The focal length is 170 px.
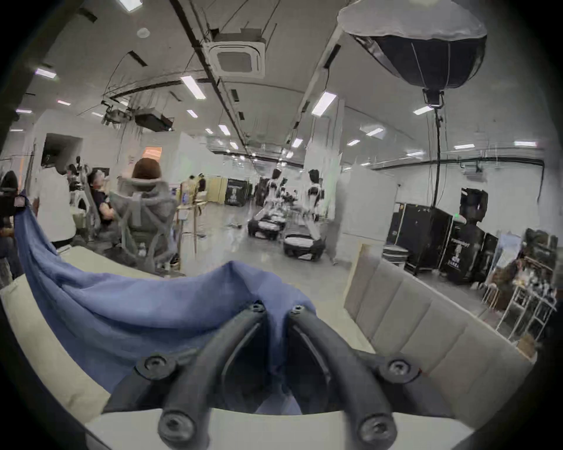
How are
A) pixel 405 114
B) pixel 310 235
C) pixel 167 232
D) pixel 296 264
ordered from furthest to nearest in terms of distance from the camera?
1. pixel 405 114
2. pixel 310 235
3. pixel 296 264
4. pixel 167 232

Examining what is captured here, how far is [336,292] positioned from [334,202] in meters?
2.005

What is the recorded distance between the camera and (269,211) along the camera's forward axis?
12.407 feet

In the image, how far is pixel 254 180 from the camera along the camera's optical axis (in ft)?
24.179

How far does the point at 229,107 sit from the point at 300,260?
5575 mm

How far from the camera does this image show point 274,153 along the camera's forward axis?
290.19 inches

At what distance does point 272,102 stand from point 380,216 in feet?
18.440

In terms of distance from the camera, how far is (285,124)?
645.1cm

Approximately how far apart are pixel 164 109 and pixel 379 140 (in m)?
9.049

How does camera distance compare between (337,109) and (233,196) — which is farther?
(233,196)

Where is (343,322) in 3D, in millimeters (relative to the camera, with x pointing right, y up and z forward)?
(305, -485, 700)

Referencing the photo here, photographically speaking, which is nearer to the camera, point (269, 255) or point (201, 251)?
point (201, 251)

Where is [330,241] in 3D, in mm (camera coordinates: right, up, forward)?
(959, -322, 3191)

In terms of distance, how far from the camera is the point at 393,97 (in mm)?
3336

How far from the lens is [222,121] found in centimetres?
585.7

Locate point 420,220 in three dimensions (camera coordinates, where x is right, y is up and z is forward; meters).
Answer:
(3.033, 0.098, 2.823)

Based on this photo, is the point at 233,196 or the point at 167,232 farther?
the point at 233,196

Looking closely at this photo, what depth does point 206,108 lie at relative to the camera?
5.237 meters

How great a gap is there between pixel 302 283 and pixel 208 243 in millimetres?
1811

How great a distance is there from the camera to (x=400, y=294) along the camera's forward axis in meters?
0.482

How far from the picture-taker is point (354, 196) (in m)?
2.677

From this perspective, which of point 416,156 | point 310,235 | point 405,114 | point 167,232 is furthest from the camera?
point 416,156

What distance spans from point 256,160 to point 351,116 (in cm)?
446.7
